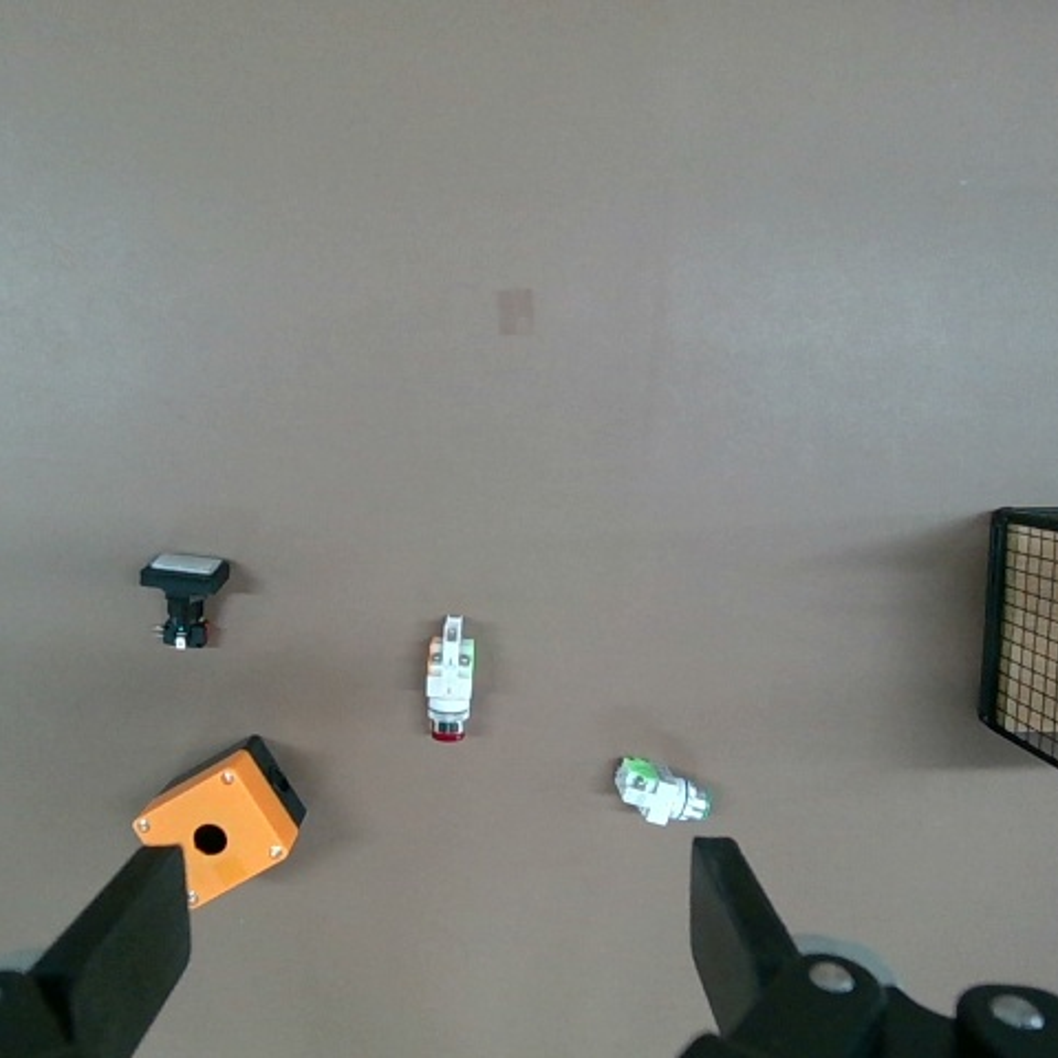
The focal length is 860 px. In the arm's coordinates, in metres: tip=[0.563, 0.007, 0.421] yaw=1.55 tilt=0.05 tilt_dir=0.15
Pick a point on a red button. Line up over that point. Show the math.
Red button: pixel (452, 682)
Going straight down, the gripper lands at: (478, 541)
Offset right in the image ≈ -0.018 m
Offset up in the image ≈ -0.087 m
Image right, in the arm's axes = (cos(yaw), sin(yaw)) = (cos(1.55), sin(1.55)) = (0.021, 1.000)
Image up, in the arm's axes = (-sin(yaw), cos(yaw)) = (-1.000, 0.021)
Move = offset right × image right + offset up × image up = -0.018 × (0.021, 1.000) + (-0.087) × (-1.000, 0.021) = (0.087, -0.020) m
Target = tip + move = (0.563, 0.007) + (0.087, -0.020) = (0.650, -0.013) m
Distance to move = √(0.087² + (-0.020)²) = 0.089 m
Lined up to begin with (within 0.02 m)? 0.089 ≥ 0.02, so no
